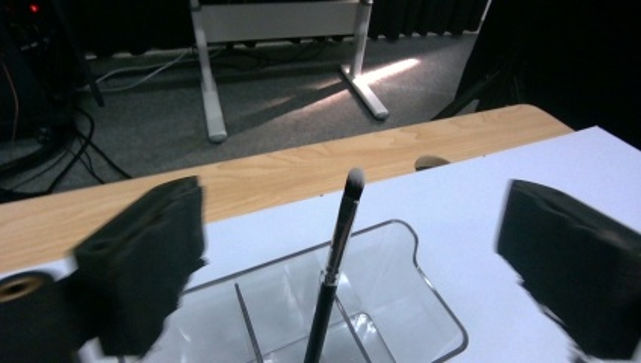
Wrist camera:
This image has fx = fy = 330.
Distance of the surface at (610,153) from the lens? (Unit: meters)
It's roughly 0.394 meters from the lens.

Distance of the surface at (481,242) from the lens? (Unit: meters)
It's roughly 0.286 meters from the lens.

Distance of the makeup brush at (336,265) from the lens? (Unit: meters)
It's roughly 0.144 meters from the lens.

